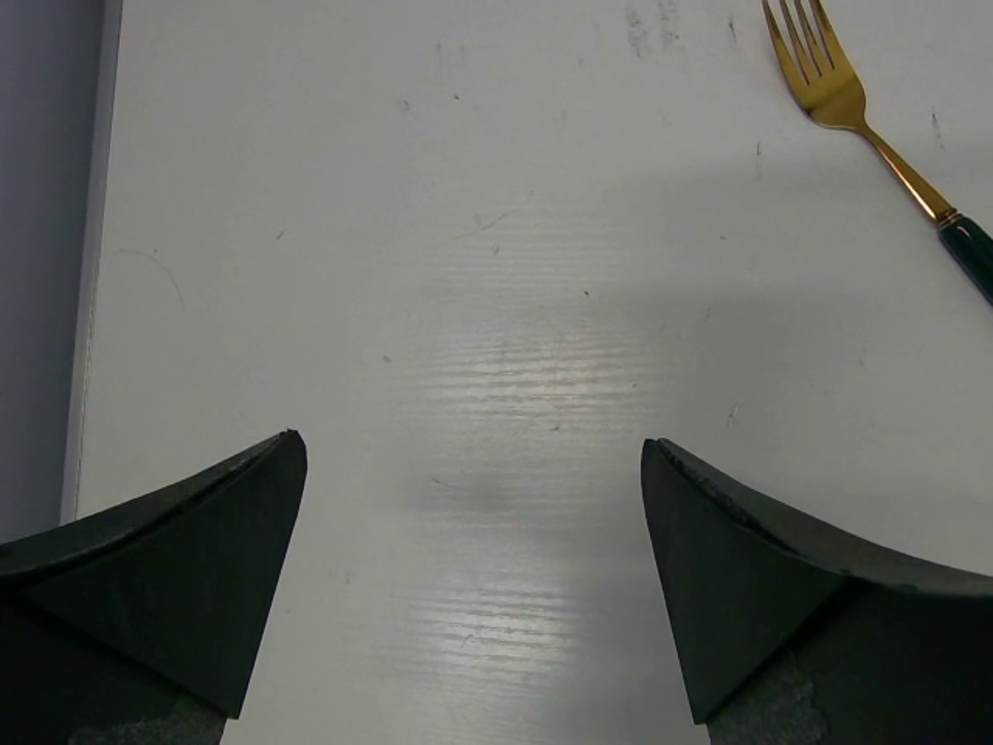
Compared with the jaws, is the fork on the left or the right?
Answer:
right
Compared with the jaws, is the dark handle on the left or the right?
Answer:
right
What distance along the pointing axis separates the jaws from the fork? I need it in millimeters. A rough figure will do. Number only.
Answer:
157
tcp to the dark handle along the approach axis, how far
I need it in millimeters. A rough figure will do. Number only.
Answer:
94
